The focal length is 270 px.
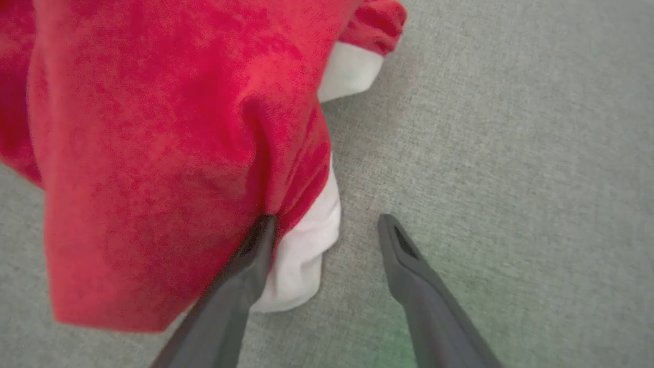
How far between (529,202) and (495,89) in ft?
0.183

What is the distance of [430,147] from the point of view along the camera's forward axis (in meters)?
0.113

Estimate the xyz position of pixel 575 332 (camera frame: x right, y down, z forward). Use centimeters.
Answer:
(9.6, 5.7, 9.8)

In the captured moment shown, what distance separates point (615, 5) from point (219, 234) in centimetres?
29.2

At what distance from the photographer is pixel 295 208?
3.76 inches

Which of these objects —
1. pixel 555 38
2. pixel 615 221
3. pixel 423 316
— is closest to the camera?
pixel 423 316

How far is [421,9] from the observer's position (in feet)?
0.469

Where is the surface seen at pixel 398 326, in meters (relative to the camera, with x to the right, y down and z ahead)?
(0.025, 0.050, 0.094)

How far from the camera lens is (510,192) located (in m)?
0.111

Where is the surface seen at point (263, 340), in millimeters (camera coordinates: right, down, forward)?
(-22, 53, 90)

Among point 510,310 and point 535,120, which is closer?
point 510,310

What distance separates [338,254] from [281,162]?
4.2 centimetres

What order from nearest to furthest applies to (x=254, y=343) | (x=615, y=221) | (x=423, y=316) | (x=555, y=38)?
(x=423, y=316) < (x=254, y=343) < (x=615, y=221) < (x=555, y=38)

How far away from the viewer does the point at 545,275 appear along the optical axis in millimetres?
102

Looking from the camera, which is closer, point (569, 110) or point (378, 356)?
point (378, 356)

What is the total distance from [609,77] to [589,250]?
10.7cm

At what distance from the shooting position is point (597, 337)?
98 millimetres

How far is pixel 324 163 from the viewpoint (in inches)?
3.75

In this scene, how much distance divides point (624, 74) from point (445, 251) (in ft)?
0.532

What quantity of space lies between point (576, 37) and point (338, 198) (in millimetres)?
179

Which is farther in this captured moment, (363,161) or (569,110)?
(569,110)

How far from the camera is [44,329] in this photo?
87 mm

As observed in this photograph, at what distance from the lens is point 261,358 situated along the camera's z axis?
0.293 ft
